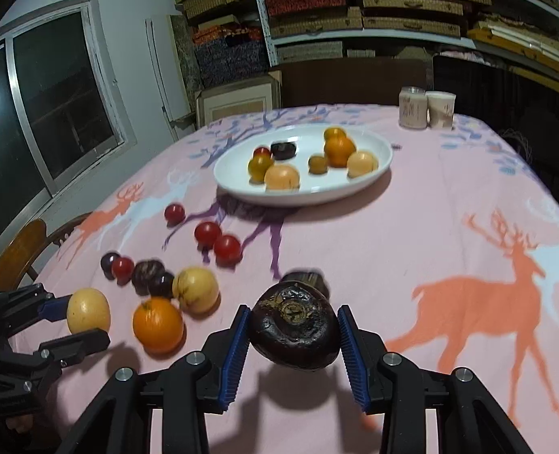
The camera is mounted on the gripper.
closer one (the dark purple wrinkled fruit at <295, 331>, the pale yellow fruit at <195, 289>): The dark purple wrinkled fruit.
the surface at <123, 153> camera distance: 125cm.
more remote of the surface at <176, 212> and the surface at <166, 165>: The surface at <166, 165>.
